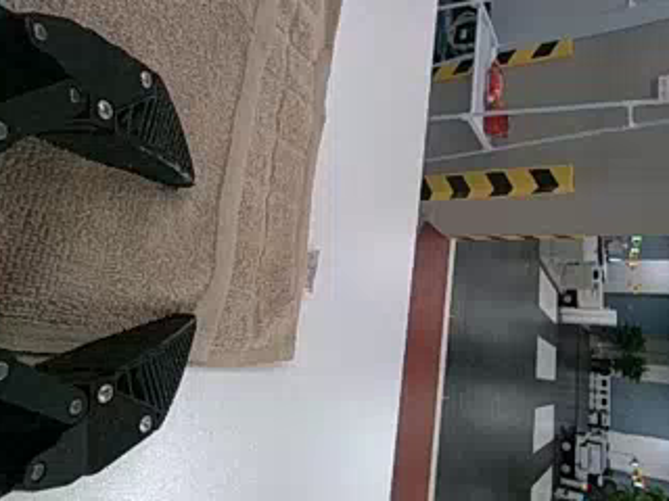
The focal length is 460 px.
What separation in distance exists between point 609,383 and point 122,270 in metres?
14.276

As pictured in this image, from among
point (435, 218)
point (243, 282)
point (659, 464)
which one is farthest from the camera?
point (659, 464)

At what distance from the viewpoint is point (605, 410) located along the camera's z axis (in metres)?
11.592

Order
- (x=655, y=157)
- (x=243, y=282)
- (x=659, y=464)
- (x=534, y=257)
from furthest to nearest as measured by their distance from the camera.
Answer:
1. (x=659, y=464)
2. (x=534, y=257)
3. (x=655, y=157)
4. (x=243, y=282)

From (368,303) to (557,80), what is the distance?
205.3cm

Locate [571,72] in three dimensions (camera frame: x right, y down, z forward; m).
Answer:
(1.049, -0.791, 1.942)

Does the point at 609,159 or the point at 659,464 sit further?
the point at 659,464

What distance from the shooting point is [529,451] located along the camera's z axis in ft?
17.610

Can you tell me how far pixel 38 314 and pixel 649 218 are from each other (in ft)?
8.111

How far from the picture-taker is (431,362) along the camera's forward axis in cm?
266.7

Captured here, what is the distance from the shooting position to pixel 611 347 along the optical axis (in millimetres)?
11849

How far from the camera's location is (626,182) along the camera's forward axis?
1749 millimetres

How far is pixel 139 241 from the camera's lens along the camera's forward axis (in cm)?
18.2

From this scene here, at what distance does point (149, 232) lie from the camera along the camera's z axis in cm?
18.5

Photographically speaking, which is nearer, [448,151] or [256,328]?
[256,328]

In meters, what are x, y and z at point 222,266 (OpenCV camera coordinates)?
(-0.052, 0.007, 0.217)

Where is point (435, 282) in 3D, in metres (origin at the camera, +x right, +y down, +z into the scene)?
(0.620, 0.197, 2.745)

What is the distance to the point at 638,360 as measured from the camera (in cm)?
1151.9

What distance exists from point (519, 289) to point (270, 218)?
16.954 ft

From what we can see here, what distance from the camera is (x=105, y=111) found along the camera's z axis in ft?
0.454

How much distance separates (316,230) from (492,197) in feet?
6.430

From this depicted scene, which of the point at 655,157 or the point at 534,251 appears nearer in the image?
the point at 655,157

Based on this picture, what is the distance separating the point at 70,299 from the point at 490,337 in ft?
13.300
